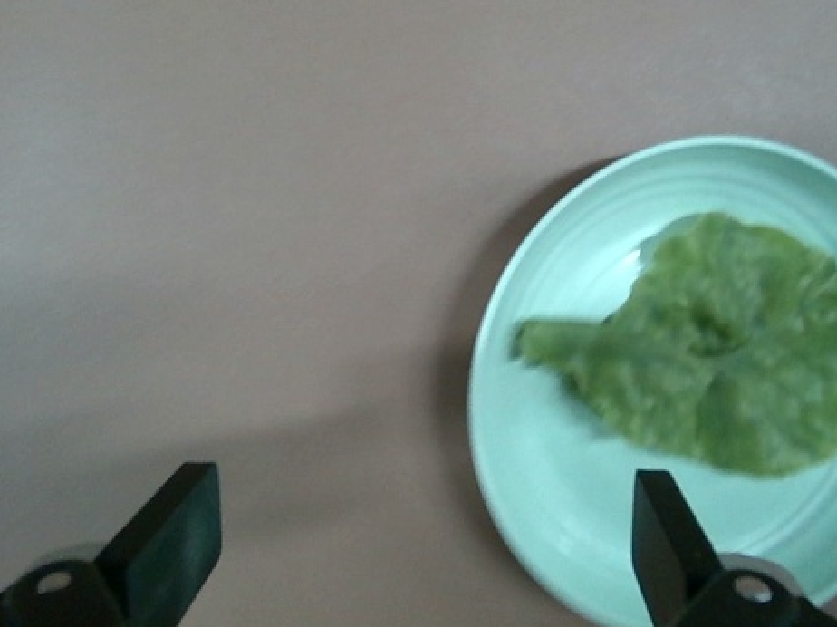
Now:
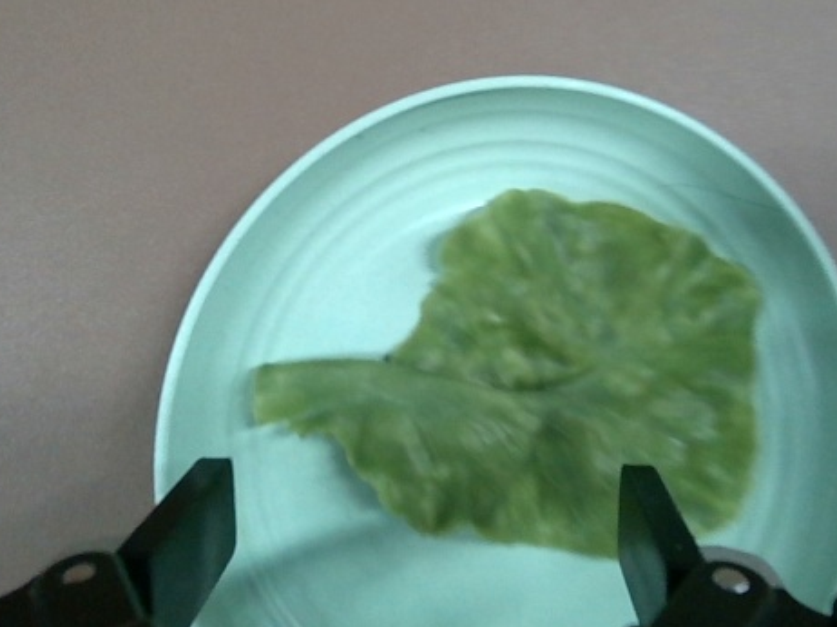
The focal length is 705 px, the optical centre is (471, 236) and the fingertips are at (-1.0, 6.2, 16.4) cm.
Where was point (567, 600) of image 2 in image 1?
[704, 499]
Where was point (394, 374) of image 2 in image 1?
[615, 334]
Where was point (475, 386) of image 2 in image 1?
[672, 349]
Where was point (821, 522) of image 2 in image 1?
out of view
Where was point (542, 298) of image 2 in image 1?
[719, 291]
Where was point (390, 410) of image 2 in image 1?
[615, 360]
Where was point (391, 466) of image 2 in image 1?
[613, 396]
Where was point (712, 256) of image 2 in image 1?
out of view
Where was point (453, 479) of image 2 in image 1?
[654, 409]
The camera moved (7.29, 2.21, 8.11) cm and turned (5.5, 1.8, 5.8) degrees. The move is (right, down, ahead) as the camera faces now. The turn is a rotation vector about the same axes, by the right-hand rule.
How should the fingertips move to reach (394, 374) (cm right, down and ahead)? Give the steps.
Same point in image 1: (615, 334)
Lens distortion: small
Corrected for the turn = (615, 334) rotated by (-5.5, -1.8, -5.8) degrees = (607, 389)
Disparity in x = 607 - 394 = 213 px
Pixels from centre = 607 - 471 = 136 px
Depth = (focal length * move right - pixels from centre * move ahead) / disparity = (705 * 7.29 - 136 * 8.11) / 213 = (5139.45 - 1102.96) / 213 = 4036.49 / 213 = 19.0 cm
Right of the camera = (x - centre x) * depth / focal length = (394 - 471) * 19.0 / 705 = -2.1 cm
Down from the camera = (y - centre y) * depth / focal length = (374 - 236) * 19.0 / 705 = 3.7 cm
From the fingertips = (right, down, depth) - fingertips = (-2.1, 3.7, 19.0) - (-1.0, 6.2, 16.4) = (-1.1, -2.5, 2.6) cm
Is that point where the fingertips would close? no
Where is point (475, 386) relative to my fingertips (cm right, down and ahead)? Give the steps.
Same point in image 1: (672, 349)
Lens distortion: small
Corrected for the turn = (672, 349) rotated by (-5.5, -1.8, -5.8) degrees = (666, 398)
Disparity in x = 666 - 475 = 191 px
Pixels from centre = 666 - 471 = 195 px
Depth = (focal length * move right - pixels from centre * move ahead) / disparity = (705 * 7.29 - 195 * 8.11) / 191 = (5139.45 - 1581.45) / 191 = 3558 / 191 = 18.6 cm
Right of the camera = (x - centre x) * depth / focal length = (475 - 471) * 18.6 / 705 = 0.1 cm
Down from the camera = (y - centre y) * depth / focal length = (386 - 236) * 18.6 / 705 = 4.0 cm
From the fingertips = (right, down, depth) - fingertips = (0.1, 4.0, 18.6) - (-1.0, 6.2, 16.4) = (1.1, -2.2, 2.2) cm
Is that point where the fingertips would close? no
